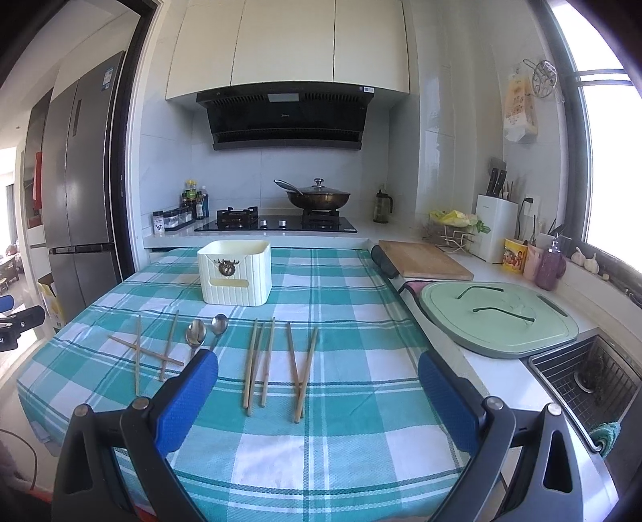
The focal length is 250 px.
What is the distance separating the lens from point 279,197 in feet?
4.83

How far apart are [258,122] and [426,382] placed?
1.44 m

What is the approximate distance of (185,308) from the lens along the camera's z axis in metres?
0.53

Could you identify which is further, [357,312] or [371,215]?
[371,215]

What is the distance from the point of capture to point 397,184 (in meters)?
1.24

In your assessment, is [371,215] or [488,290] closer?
[488,290]

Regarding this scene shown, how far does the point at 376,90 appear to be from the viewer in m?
0.94

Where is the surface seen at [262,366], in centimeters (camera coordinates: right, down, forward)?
(-8.9, 14.4, 37.7)

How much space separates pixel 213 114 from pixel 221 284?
1129 mm

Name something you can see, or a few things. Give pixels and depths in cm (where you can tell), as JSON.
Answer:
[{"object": "sink", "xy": [590, 378]}, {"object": "desk", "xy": [361, 441], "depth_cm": 24.8}]

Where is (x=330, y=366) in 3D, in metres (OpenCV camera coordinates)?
(0.022, 0.144, 0.386)

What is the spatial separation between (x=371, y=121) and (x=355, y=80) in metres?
0.43

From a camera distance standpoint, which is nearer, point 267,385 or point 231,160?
point 267,385

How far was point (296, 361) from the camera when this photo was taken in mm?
395

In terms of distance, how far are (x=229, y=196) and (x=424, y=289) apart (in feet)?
4.46

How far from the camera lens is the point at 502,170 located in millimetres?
659

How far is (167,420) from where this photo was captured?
0.06 metres

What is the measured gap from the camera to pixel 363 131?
4.321 ft
